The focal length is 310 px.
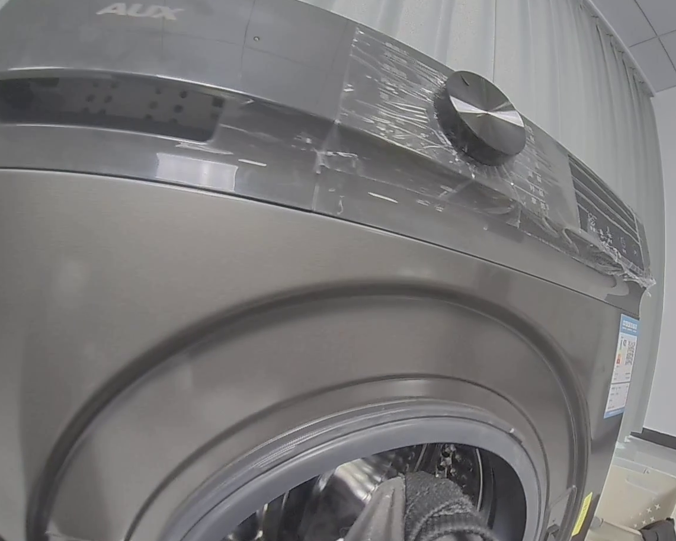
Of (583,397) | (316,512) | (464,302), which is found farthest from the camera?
(316,512)

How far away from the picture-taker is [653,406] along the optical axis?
1313 millimetres

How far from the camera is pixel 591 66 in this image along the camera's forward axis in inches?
48.51

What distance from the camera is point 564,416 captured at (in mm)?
197

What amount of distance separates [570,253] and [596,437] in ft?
0.651

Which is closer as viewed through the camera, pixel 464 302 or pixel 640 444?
pixel 464 302

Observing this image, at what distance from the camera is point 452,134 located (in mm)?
150

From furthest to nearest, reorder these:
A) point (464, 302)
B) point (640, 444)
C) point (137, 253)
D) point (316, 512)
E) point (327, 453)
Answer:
point (640, 444) > point (316, 512) > point (464, 302) > point (327, 453) > point (137, 253)

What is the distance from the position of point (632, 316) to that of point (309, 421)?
34.2cm

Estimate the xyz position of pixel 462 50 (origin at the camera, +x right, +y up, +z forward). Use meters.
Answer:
(0.379, 0.771, 0.889)

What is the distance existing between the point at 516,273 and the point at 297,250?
132 millimetres

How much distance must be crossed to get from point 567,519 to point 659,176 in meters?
2.781

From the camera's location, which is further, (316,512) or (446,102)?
(316,512)

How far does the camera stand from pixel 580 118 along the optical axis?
3.692 ft

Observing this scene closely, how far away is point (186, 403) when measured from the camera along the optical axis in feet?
0.413

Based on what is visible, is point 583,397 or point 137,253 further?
point 583,397

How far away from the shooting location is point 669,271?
4.713 feet

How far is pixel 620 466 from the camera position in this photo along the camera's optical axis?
0.513 metres

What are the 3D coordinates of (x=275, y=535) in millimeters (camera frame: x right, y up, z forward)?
(-124, -420, 393)

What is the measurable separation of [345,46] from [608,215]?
0.256 meters

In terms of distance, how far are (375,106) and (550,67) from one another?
1.552 meters

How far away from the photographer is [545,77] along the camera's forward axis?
104.2 centimetres

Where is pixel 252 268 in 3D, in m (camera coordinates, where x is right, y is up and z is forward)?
(-0.035, 0.001, 0.127)
